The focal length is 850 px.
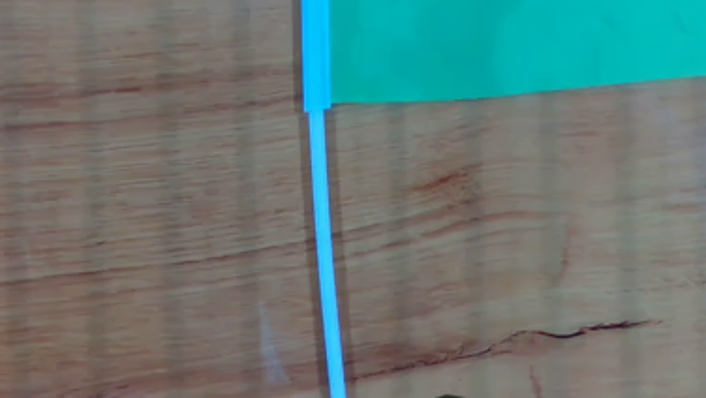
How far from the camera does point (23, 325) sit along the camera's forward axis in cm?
44.0

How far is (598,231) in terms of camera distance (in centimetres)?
45.3

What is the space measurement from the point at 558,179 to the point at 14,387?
1.004 feet

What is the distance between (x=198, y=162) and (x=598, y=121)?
212 mm

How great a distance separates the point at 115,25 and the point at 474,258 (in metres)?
0.22

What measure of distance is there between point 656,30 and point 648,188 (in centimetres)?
8.3

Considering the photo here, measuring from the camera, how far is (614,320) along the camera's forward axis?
1.492ft

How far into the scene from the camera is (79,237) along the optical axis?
44.0 centimetres

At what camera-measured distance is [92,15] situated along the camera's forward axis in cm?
43.7

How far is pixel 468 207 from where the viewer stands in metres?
0.45

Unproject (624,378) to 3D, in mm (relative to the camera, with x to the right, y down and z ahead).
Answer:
(144, 95, 456)

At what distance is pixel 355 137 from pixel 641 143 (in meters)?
0.15

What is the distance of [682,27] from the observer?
0.45 m

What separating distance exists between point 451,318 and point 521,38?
152mm

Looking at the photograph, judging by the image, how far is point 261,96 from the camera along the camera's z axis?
0.44 meters

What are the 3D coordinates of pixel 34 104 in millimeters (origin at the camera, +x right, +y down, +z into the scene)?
(-166, -49, 437)

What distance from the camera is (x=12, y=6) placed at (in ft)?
1.43

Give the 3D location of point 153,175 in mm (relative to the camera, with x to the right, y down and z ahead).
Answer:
(-105, -12, 441)
